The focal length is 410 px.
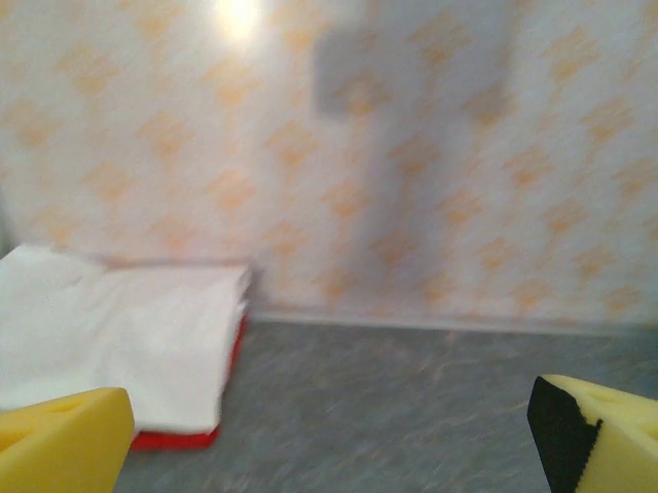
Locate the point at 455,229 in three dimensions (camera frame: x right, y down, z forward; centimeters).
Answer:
(17.1, -2.3, 52.4)

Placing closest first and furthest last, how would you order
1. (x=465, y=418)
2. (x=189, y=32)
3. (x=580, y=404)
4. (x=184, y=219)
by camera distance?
(x=580, y=404) → (x=189, y=32) → (x=465, y=418) → (x=184, y=219)

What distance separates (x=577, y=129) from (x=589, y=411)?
19.07 inches

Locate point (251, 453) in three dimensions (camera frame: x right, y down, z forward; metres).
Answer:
(-0.068, 0.193, 0.377)

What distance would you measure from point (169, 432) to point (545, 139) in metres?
0.503

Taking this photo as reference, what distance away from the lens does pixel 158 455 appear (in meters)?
0.366

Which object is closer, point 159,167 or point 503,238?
point 159,167

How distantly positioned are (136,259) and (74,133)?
16.9cm

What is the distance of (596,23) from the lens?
1.325 ft

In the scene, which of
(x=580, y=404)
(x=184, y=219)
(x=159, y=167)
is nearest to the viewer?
(x=580, y=404)

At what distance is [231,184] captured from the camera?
482 mm

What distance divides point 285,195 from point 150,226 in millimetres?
176

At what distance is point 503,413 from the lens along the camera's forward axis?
1.453 feet

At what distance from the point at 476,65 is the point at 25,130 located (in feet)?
1.620

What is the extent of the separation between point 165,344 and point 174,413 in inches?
2.92

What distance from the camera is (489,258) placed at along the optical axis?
0.548 meters

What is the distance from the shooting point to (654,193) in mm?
505

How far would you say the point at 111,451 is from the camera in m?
0.086

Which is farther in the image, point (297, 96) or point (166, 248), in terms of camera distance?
point (166, 248)

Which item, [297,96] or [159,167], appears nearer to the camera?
[297,96]

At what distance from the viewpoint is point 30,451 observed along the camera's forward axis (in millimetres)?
64

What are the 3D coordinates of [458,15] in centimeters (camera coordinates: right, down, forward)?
(13.3, -23.0, 39.7)

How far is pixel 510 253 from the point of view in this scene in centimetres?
54.5
